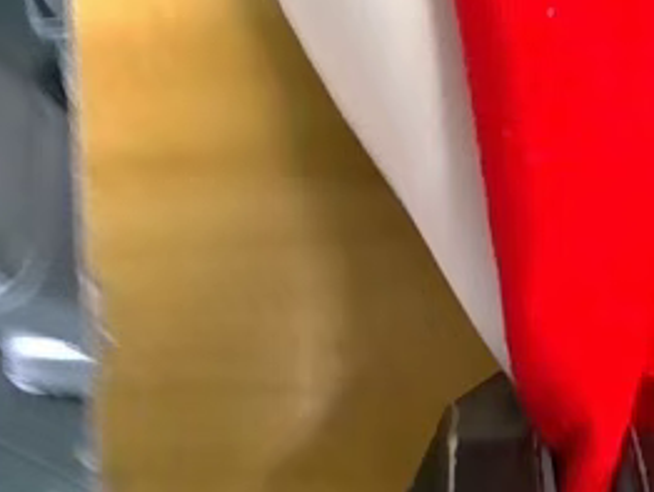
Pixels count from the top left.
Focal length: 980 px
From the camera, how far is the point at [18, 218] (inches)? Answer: Estimated at 12.9 in.
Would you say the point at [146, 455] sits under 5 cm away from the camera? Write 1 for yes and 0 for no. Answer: 0
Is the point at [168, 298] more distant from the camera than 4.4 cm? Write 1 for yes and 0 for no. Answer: 1
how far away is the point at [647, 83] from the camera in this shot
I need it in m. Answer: Looks like 0.091 m.
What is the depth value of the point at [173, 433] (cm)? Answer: The point at [173, 433] sits about 10.4 cm away.
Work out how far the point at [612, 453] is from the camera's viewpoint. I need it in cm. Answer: Roughly 7.0 cm.
